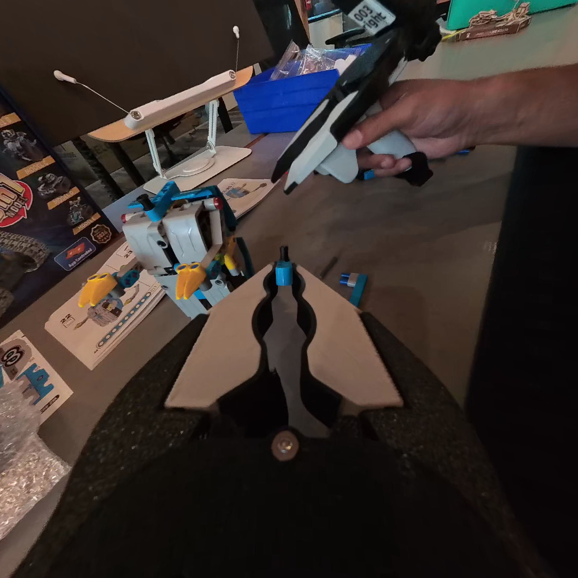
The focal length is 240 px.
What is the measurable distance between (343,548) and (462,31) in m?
1.38

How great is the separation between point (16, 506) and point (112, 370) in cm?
9.9

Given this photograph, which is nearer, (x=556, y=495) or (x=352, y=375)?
(x=352, y=375)

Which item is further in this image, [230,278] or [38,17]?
[38,17]

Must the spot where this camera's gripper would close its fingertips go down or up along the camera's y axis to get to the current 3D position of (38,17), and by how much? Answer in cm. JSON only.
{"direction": "up", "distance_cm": 32.6}

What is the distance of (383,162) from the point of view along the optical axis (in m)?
0.26

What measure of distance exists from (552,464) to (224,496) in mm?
153

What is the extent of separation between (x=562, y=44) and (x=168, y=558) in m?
1.05

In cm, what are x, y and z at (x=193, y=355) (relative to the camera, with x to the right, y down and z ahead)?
(-3.0, 2.1, 7.7)

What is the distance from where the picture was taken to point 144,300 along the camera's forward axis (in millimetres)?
274

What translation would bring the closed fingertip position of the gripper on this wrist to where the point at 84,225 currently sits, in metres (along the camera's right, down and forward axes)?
(-0.311, -0.083, 0.216)

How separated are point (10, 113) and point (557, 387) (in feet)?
1.79

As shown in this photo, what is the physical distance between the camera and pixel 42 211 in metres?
0.32

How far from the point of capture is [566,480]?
10.6 cm

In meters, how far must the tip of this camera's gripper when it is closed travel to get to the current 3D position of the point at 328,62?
0.61

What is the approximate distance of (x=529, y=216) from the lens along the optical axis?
0.706ft

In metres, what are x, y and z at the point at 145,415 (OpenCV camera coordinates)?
(-0.036, 0.032, 0.061)

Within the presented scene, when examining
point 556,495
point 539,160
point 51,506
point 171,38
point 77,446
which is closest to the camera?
point 556,495

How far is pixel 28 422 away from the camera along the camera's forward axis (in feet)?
0.60

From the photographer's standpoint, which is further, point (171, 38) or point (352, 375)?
point (171, 38)

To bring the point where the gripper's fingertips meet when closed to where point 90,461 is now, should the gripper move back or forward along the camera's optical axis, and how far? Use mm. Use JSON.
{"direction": "back", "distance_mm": 100}

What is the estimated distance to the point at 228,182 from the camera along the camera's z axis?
1.500 ft

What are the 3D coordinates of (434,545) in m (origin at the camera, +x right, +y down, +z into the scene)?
(0.024, 0.041, 0.039)

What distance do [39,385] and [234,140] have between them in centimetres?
64.7

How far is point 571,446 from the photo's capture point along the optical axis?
0.370 ft

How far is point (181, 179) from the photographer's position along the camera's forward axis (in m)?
0.52

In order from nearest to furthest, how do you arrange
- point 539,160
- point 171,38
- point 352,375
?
point 352,375 < point 539,160 < point 171,38
